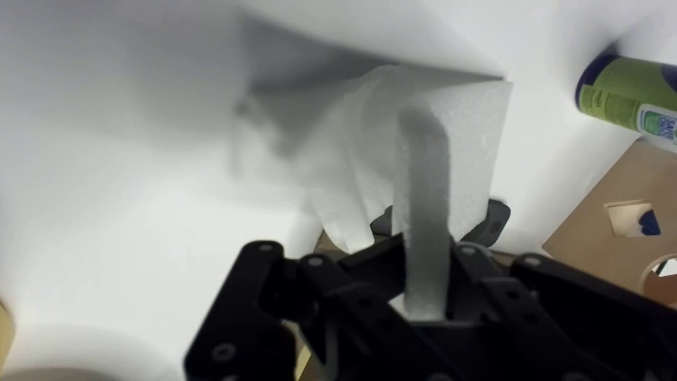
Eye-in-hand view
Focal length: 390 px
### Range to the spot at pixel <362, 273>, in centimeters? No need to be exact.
12 centimeters

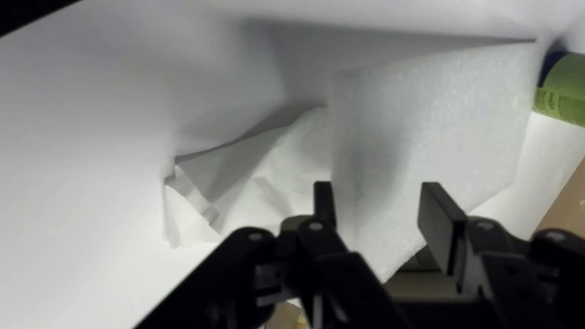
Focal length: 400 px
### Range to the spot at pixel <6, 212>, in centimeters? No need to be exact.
21 centimeters

